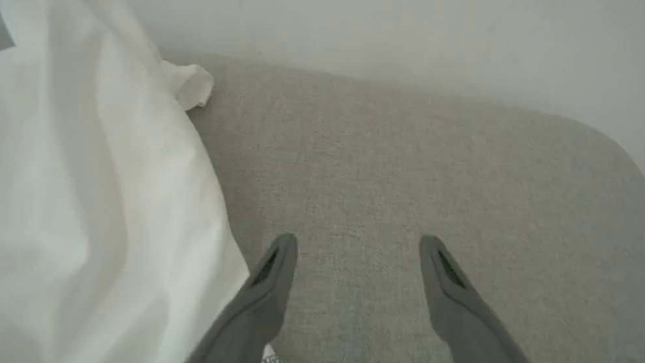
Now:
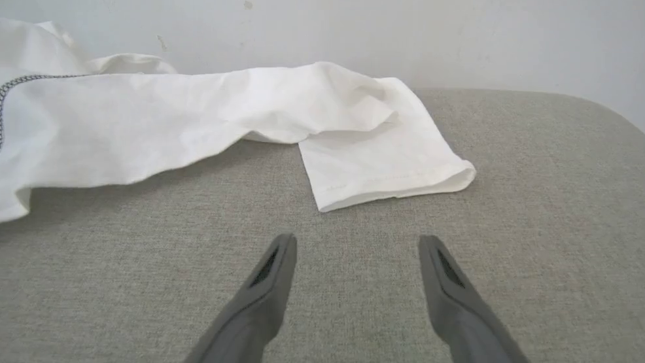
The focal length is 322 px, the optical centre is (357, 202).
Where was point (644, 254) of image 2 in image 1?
[623, 352]
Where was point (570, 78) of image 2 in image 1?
[594, 96]
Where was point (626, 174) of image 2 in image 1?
[627, 249]
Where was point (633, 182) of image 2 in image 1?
[632, 260]
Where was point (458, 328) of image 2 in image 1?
on the gripper
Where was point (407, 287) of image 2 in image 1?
out of view
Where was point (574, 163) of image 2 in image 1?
[582, 232]
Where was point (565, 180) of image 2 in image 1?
[570, 254]
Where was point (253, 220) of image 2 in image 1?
hidden
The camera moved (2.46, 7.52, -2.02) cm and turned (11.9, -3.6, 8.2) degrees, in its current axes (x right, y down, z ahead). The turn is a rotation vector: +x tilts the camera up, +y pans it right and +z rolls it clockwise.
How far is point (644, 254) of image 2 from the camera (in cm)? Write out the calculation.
Match in image 1: (623, 352)
Lens distortion: too large to triangulate
Depth by eye ≈ 18.4 cm
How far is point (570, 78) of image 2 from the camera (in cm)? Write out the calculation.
Match in image 1: (594, 96)
Lens distortion: small
Without the rotation = (594, 96) rotated by (-11.9, 3.6, -8.2) degrees = (599, 130)
Parallax in y = 130 − 78 = 52 px
Pixels from centre = 130 − 202 = -72 px
Depth = (focal length × move down − pixels from centre × move ahead) / parallax = (322 × 7.52 − (-72) × (-2.02)) / 52 = (2421.44 − 145.44) / 52 = 2276 / 52 = 43.8 cm
